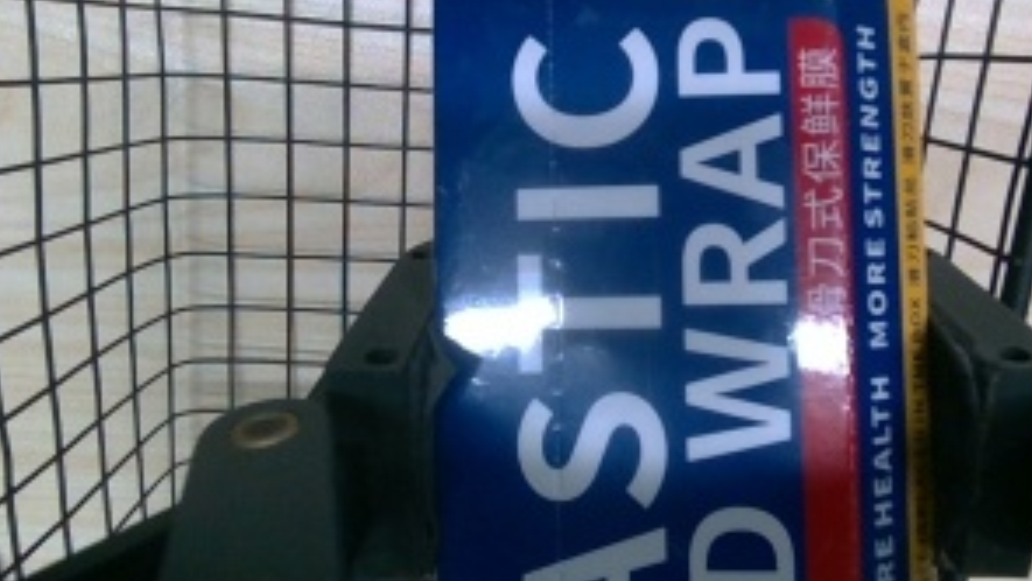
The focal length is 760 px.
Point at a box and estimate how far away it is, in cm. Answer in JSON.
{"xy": [680, 250], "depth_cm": 7.2}
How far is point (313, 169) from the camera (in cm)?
16.9
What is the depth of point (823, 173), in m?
0.07
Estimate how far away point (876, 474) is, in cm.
7.2
